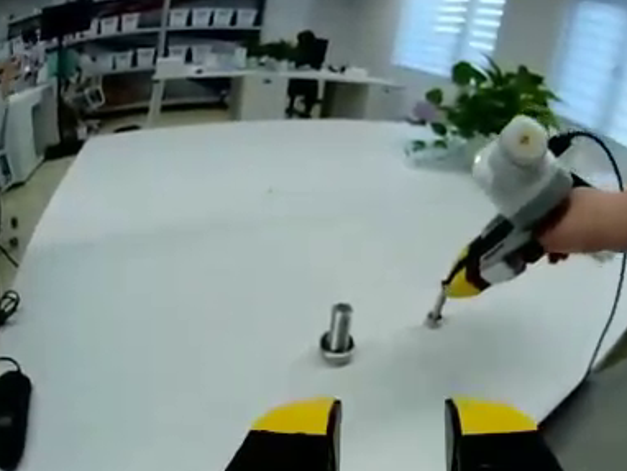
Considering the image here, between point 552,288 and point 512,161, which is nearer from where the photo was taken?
point 512,161

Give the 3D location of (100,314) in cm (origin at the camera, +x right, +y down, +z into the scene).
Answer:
(-27.2, 9.2, 37.0)

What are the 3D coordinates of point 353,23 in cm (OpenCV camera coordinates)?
(46.3, -330.5, 471.4)

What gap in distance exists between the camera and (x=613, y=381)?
0.843 ft

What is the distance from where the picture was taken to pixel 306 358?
349 millimetres

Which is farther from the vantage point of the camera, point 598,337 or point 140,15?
point 140,15

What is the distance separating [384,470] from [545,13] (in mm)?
3222

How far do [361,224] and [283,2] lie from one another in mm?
5239

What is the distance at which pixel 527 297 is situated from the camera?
450 millimetres

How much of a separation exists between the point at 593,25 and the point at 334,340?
2.909 metres

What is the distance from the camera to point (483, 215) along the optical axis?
2.268 ft

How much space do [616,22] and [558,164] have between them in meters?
2.703

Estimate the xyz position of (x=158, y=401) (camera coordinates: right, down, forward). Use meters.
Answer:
(-0.158, 0.153, 0.287)

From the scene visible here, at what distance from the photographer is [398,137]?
1.218 meters

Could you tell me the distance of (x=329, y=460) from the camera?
7.5 centimetres

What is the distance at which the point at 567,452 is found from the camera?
229 millimetres

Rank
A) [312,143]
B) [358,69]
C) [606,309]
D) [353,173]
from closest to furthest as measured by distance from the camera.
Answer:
[606,309] → [353,173] → [312,143] → [358,69]

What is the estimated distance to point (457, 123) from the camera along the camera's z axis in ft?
2.995

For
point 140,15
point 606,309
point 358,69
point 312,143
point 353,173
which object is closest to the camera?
point 606,309

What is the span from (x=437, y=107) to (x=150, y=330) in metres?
0.964

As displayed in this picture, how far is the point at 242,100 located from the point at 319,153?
231.1 cm

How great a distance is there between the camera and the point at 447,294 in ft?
1.162

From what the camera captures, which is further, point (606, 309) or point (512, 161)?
point (606, 309)
